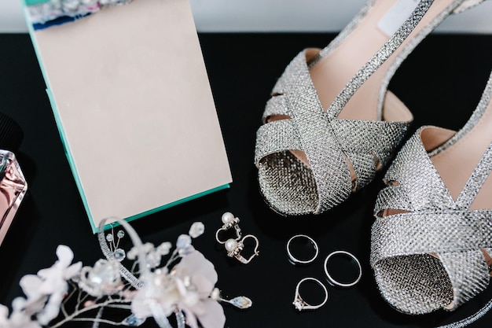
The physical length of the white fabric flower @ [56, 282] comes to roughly 3.8 centimeters.
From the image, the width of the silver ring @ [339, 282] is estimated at 2.2 centimeters.
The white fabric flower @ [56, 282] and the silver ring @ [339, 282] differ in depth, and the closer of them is the white fabric flower.
